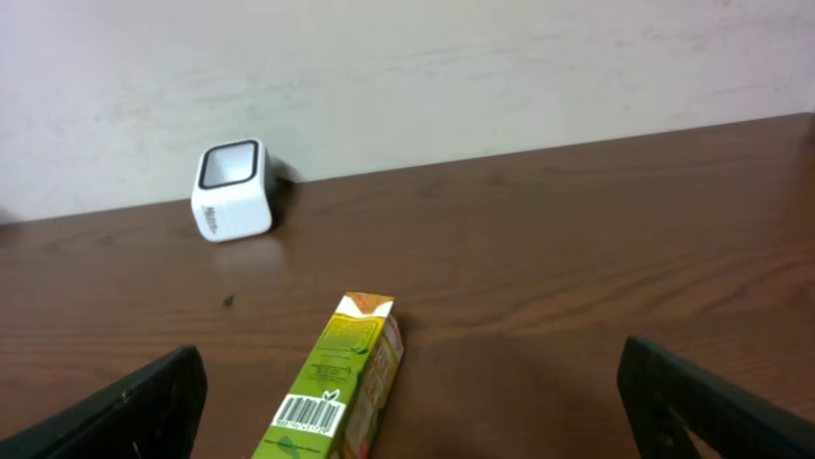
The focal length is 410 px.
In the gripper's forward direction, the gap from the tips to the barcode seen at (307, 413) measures 8.5 cm.
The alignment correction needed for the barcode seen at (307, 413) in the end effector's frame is 5.1 cm to the left and 10.9 cm down.
